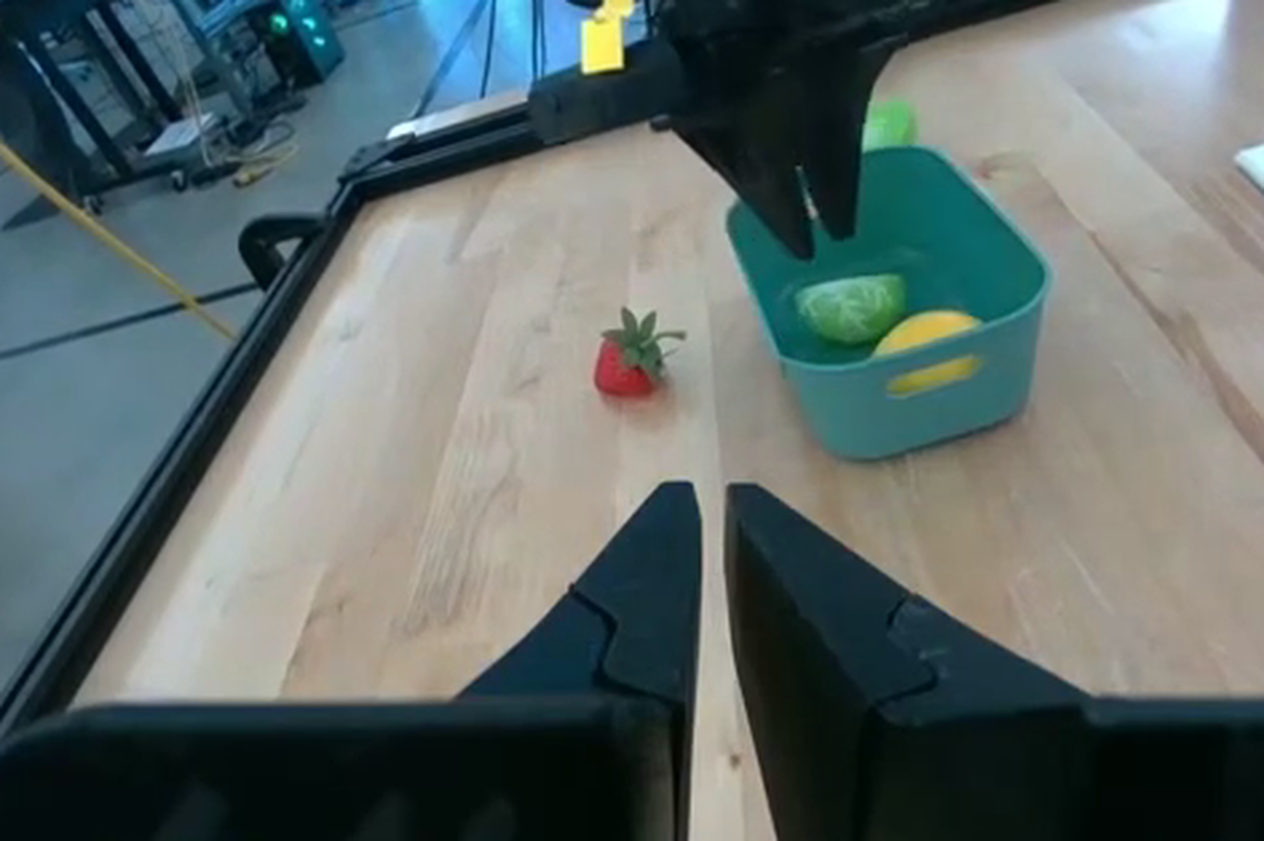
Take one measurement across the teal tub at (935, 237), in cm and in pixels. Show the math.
Actual size ~ 11.4 cm
Opposite edges: (775, 350), (1031, 248)
Size in the image = sqrt((1031 - 775)**2 + (350 - 248)**2) = 276 px
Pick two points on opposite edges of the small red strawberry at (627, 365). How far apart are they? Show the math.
Actual size ~ 4.5 cm
Opposite edges: (611, 396), (655, 313)
Size in the image = sqrt((655 - 611)**2 + (396 - 313)**2) = 94 px
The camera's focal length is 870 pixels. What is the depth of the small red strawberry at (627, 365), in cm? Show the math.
Distance = focal length * actual size / size in the image = 870 * 4.5 / 94 = 41.6 cm
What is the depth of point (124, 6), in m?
3.620
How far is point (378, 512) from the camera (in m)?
0.417
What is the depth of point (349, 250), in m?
0.680
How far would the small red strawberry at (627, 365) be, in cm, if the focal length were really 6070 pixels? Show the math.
Distance = focal length * actual size / size in the image = 6070 * 4.5 / 94 = 290.6 cm
